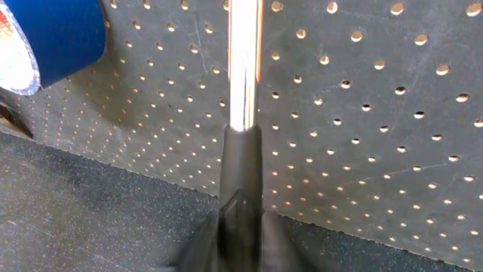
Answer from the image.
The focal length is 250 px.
- What would it take, sideways and vertically, for the arm to point at the pegboard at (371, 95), in cm?
- 7.2 centimetres to the right, then 3.0 centimetres up
- how much further does the gripper need to advance to be level with the pegboard
Measure in cm.
- About 6.1 centimetres
